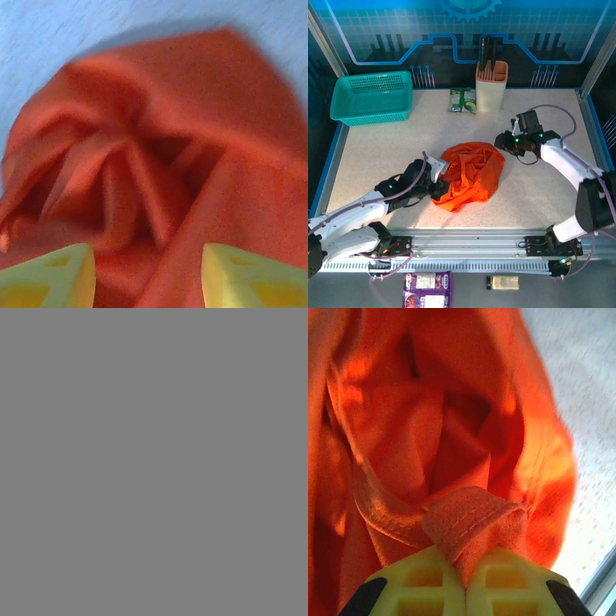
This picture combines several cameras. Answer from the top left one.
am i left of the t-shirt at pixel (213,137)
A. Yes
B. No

A.

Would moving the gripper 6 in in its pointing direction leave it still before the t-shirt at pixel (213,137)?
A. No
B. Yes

A.

